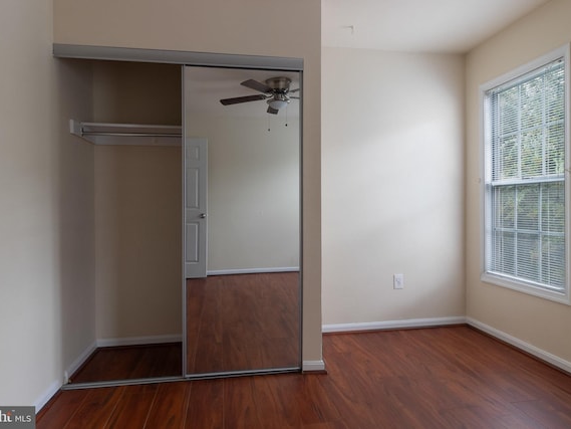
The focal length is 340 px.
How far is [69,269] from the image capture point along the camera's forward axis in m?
2.29

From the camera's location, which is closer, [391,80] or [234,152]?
[234,152]

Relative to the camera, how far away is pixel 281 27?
2325mm

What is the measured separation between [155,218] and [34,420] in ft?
4.88

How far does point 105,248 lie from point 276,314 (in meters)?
1.50

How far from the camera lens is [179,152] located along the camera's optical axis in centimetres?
282

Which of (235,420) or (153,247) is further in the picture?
(153,247)

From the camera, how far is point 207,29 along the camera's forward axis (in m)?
2.24

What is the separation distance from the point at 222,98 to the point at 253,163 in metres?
0.49

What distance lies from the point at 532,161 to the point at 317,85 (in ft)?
5.93

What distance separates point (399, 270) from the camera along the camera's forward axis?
3200mm

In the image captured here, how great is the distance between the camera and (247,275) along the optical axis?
239 cm

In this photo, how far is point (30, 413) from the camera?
1775 millimetres

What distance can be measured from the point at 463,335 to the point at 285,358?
1733mm

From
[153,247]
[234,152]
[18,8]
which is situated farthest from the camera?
[153,247]

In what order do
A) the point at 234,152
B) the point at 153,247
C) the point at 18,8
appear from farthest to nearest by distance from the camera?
the point at 153,247 > the point at 234,152 > the point at 18,8

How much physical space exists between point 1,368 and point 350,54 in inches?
129

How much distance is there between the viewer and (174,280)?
2.85 metres

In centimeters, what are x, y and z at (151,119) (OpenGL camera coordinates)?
(-112, 80, -281)

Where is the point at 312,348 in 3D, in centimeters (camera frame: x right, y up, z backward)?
(19, -95, -238)

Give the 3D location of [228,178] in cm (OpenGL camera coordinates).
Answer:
(-40, 25, -236)

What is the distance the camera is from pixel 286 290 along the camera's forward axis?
2.41 meters

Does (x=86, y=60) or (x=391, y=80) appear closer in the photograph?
(x=86, y=60)
